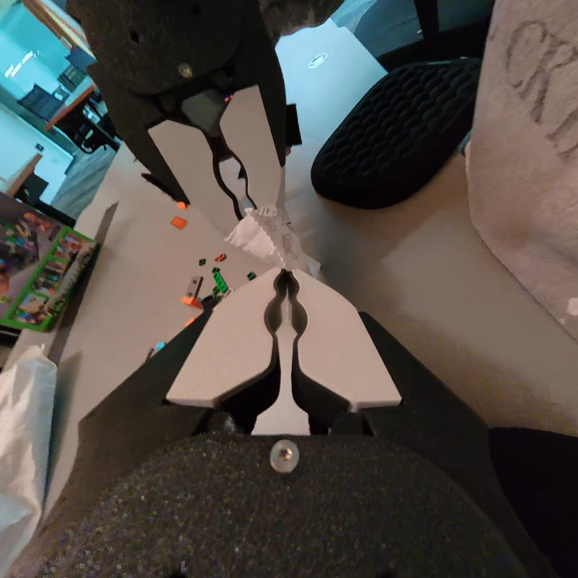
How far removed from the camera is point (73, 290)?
17.96 inches

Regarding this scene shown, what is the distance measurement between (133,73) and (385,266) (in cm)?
19.1

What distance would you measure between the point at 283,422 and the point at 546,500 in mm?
134

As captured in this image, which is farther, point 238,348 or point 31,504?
point 31,504

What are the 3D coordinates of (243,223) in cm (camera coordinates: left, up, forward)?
(2.7, 3.9, 14.5)

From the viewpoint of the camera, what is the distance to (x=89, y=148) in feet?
9.204

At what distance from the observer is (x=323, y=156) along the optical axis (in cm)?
26.4

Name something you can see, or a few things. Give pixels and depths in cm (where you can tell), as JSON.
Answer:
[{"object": "small white paper bag", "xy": [265, 240], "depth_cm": 14.4}, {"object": "white laptop", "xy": [319, 59], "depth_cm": 41.7}, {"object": "green-edged lego box", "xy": [40, 265], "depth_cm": 42.2}, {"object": "black mesh cushion", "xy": [397, 131]}]

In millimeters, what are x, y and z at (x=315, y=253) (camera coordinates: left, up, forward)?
(-26, 34, 233)

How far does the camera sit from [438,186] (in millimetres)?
206

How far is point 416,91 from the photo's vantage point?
0.790ft

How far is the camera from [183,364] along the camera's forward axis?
0.237 feet

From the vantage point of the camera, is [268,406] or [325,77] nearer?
[268,406]

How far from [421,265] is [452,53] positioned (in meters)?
0.952

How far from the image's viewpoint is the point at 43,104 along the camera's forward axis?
8.334ft

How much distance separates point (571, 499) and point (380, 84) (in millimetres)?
358

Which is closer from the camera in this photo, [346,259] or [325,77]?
[346,259]

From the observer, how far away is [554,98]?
0.106 m
